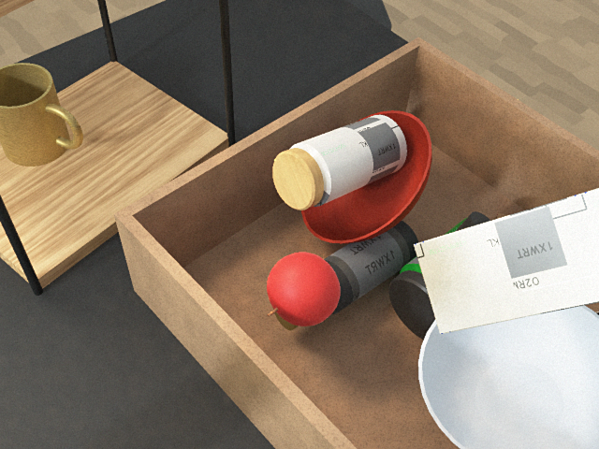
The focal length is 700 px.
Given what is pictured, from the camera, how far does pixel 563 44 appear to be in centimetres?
246.0

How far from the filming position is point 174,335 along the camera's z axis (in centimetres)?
67.3

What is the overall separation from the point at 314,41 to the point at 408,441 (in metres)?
0.575

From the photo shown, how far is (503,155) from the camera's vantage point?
76.8 cm

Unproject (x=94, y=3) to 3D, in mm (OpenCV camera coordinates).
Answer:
(-734, -795, 2513)

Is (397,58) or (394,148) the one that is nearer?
(394,148)

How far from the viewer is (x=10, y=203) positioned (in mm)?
747

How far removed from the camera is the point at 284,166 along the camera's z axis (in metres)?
0.640

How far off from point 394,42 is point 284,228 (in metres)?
0.371

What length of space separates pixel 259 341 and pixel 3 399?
235 mm

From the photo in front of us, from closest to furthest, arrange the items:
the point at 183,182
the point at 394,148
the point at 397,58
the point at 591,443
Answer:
the point at 591,443 → the point at 183,182 → the point at 394,148 → the point at 397,58

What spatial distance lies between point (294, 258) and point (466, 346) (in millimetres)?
178

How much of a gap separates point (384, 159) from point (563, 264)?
0.937 feet

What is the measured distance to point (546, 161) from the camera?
72.6 cm

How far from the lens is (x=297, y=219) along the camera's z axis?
30.16 inches

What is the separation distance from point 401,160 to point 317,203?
0.351ft

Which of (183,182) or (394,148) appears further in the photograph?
(394,148)

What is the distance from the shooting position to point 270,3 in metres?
1.025

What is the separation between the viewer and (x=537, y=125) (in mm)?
710

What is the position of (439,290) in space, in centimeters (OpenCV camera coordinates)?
(9.3, 4.4, 46.7)

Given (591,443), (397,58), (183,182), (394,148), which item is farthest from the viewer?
(397,58)

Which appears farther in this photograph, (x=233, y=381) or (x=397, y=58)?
(x=397, y=58)

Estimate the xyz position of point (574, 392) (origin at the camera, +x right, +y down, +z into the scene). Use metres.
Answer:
(0.235, 0.144, 0.600)
